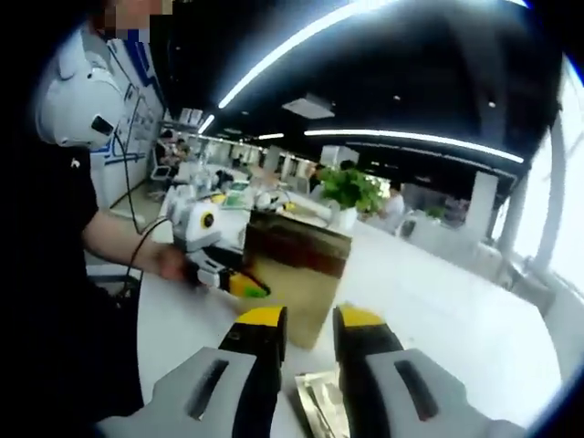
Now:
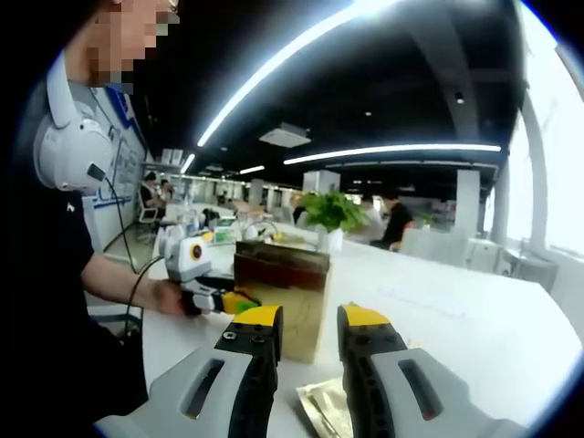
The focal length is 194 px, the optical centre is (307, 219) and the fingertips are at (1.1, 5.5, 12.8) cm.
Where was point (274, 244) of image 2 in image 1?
[287, 216]
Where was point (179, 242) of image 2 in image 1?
[190, 207]
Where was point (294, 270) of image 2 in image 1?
[310, 251]
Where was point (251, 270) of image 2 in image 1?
[263, 244]
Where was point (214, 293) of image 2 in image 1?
[221, 271]
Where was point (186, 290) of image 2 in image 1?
[191, 262]
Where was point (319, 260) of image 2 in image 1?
[338, 243]
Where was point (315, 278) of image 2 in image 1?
[330, 262]
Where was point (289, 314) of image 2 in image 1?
[298, 298]
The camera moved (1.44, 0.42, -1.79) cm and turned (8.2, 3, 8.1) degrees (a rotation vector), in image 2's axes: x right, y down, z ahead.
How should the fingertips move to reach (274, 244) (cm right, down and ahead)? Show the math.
In image 1: (287, 216)
Lens distortion: small
Corrected for the turn = (287, 216) rotated by (-8.2, -3, -8.1) degrees = (278, 248)
Disparity in x = 278 - 274 = 4 px, too small to triangulate
Estimated depth ≈ 23.9 cm
Right of the camera = (x - centre x) × depth / focal length = (274 - 307) × 23.9 / 194 = -4.1 cm
Down from the camera = (y - centre y) × depth / focal length = (244 - 219) × 23.9 / 194 = 3.1 cm
From the fingertips = (right, down, depth) - fingertips = (-4.1, 3.1, 23.9) - (1.1, 5.5, 12.8) = (-5.2, -2.4, 11.1) cm
Between the fingers? no
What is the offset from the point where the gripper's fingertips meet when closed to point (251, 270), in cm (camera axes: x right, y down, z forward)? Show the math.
In image 1: (263, 244)
Lens distortion: too large to triangulate
Estimated depth ≈ 23.6 cm
Right of the camera ≈ -7.2 cm
Down from the camera ≈ 6.6 cm
From the fingertips = (right, down, depth) - fingertips = (-7.2, 6.6, 23.6) - (1.1, 5.5, 12.8) = (-8.3, 1.1, 10.8) cm
Between the fingers? no
